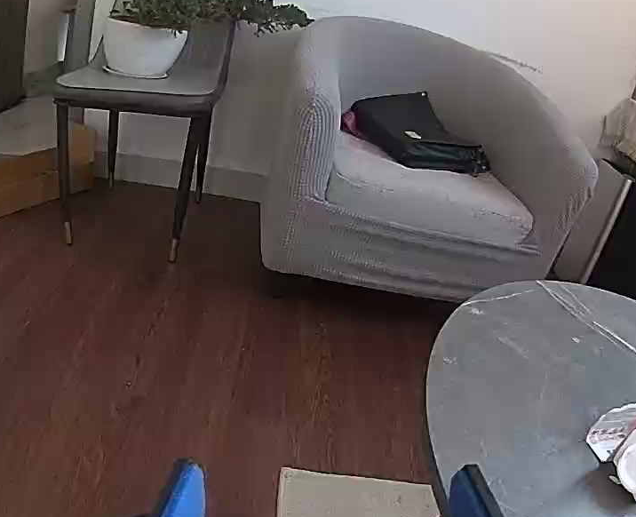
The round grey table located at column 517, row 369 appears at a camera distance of 34.9 cm.
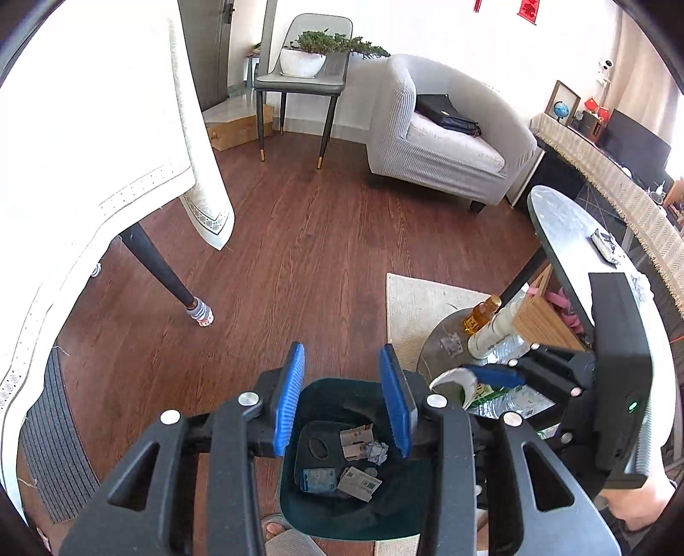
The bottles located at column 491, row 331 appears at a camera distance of 48.5 cm.
